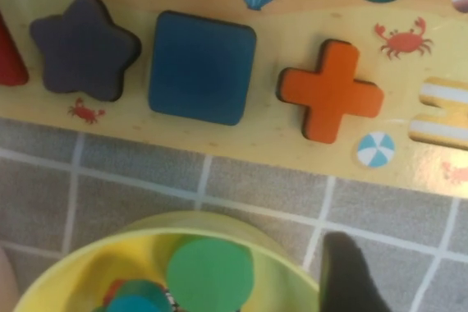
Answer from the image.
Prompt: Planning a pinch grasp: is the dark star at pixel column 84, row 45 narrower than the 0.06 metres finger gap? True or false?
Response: true

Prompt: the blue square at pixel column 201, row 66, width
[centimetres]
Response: 3 centimetres

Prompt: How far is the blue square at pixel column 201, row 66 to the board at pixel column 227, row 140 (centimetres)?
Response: 3 centimetres

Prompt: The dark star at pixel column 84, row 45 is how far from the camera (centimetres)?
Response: 17 centimetres

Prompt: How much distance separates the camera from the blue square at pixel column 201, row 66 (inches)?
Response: 7 inches

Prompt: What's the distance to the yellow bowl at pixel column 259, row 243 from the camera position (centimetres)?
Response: 16 centimetres

